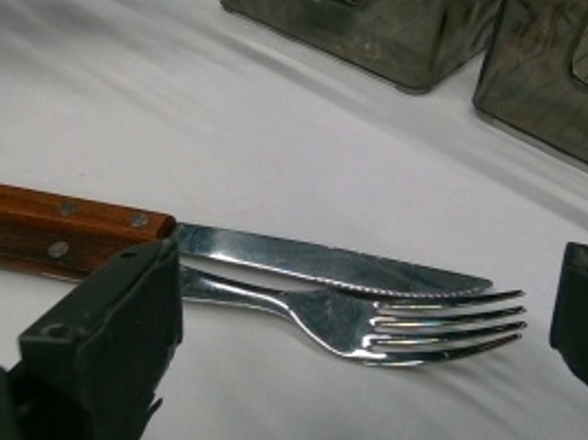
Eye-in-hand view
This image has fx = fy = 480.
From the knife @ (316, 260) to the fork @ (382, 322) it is 29 millimetres.
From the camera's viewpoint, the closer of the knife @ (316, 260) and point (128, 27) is the knife @ (316, 260).
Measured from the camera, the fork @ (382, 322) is 141 millimetres away.
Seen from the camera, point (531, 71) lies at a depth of 182 millimetres.
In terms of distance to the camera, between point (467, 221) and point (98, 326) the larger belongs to point (467, 221).
